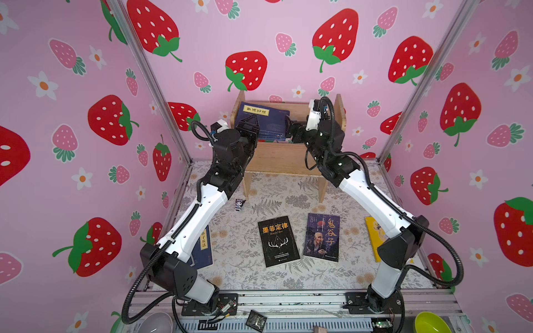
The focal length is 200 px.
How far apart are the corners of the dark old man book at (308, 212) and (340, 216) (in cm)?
14.8
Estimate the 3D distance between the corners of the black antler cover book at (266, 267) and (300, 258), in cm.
14.4
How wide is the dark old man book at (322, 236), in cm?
14.8
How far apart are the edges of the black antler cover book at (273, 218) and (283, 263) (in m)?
0.204
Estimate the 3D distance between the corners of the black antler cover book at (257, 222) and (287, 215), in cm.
14.5
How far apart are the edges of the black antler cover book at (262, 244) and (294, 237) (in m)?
0.145
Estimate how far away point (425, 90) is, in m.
0.919
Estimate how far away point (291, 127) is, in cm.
62.6
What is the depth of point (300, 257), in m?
0.857
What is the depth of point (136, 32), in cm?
77.0
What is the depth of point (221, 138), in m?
0.508
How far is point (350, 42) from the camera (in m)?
0.805
